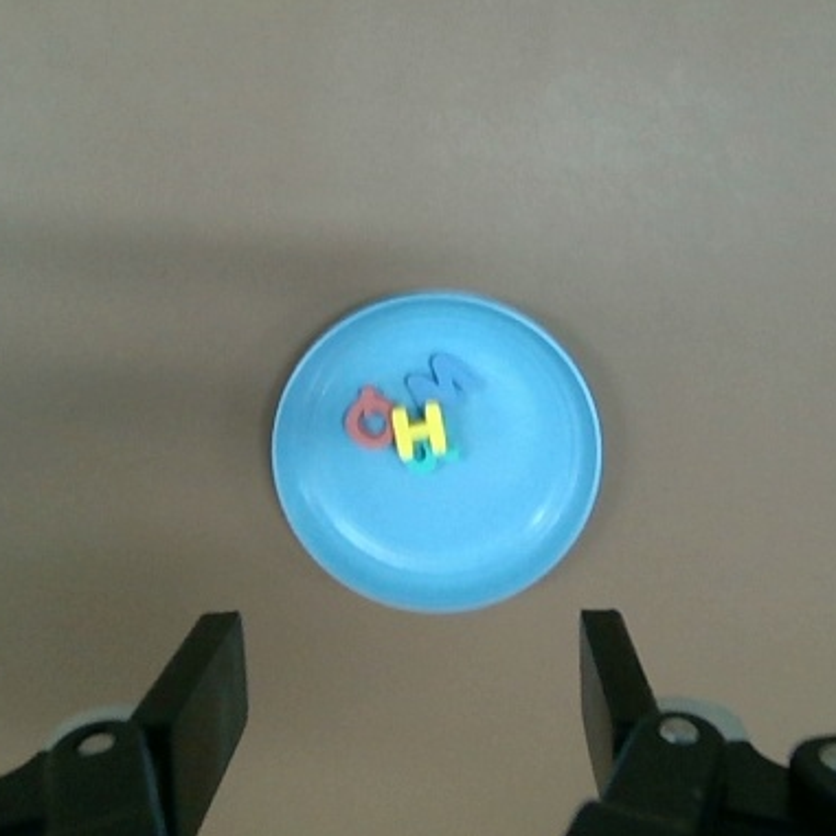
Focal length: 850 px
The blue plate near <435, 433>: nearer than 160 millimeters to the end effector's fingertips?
no
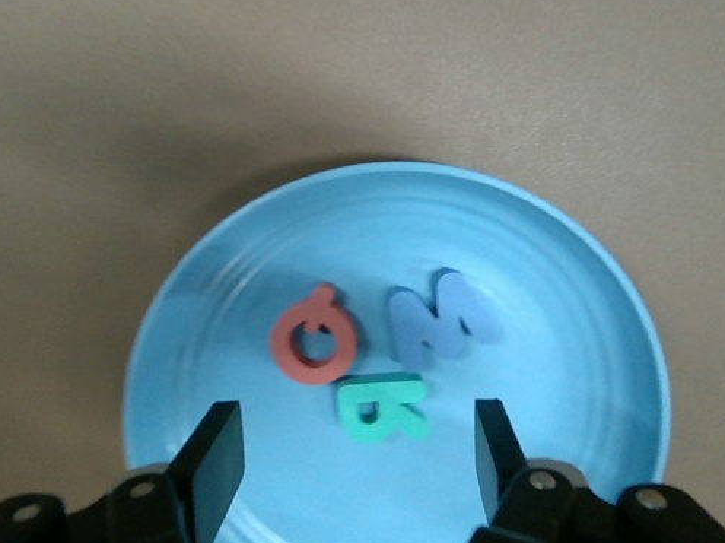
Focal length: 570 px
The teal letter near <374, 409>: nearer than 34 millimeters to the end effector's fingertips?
no
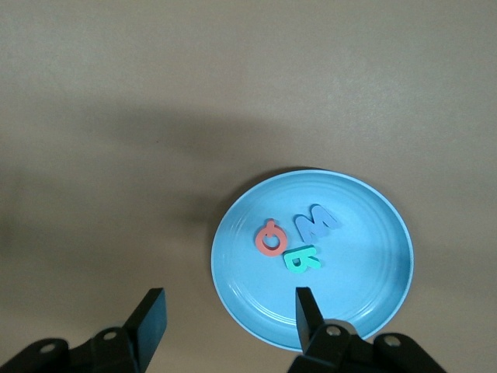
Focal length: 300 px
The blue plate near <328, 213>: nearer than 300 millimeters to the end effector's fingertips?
yes
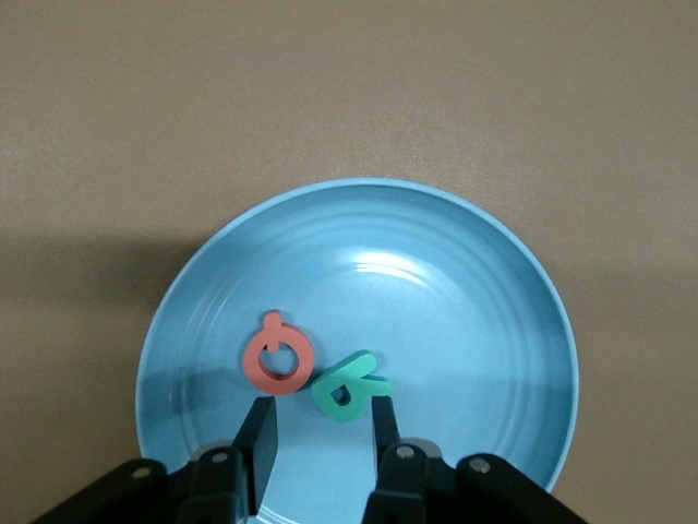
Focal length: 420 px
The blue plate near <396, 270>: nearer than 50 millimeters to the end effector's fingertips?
no
